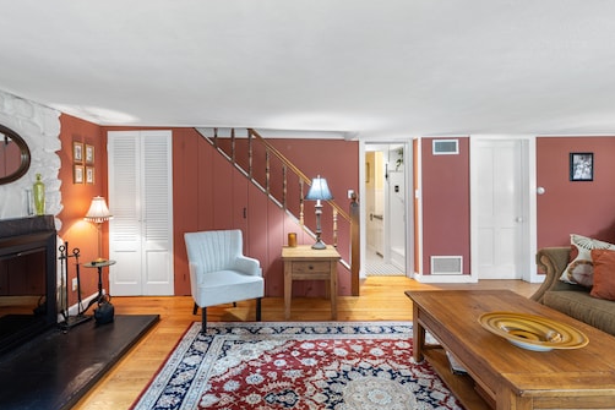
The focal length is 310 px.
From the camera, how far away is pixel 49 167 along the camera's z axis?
2.88 meters

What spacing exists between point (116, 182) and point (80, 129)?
75 cm

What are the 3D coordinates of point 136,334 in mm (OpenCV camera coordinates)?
(-1563, 1177, 2785)

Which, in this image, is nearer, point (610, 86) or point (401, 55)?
point (401, 55)

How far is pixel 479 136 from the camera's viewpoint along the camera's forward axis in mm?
4728

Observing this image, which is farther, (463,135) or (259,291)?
(463,135)

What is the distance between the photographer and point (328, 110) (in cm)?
311

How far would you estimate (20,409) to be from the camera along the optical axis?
176cm

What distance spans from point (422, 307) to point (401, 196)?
10.2 feet

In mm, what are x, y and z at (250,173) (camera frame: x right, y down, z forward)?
(-768, -426, 4073)

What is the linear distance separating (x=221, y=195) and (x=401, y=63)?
8.99 ft

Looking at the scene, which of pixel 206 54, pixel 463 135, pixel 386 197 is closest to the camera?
pixel 206 54

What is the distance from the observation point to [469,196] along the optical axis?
4765mm

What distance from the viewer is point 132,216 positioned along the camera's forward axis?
12.6 feet

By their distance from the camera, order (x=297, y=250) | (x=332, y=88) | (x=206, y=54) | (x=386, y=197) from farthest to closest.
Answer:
(x=386, y=197) → (x=297, y=250) → (x=332, y=88) → (x=206, y=54)

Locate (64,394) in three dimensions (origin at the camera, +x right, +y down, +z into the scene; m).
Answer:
(-1.54, 1.19, 1.91)

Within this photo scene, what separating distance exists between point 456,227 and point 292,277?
2750 millimetres

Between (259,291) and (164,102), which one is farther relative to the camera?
(259,291)

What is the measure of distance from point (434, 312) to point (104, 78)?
2831 mm

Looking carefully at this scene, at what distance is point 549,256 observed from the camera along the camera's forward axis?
3.09 metres

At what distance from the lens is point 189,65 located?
1.92 metres

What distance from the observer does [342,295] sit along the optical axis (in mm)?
4109

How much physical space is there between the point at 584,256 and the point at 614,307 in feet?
1.84
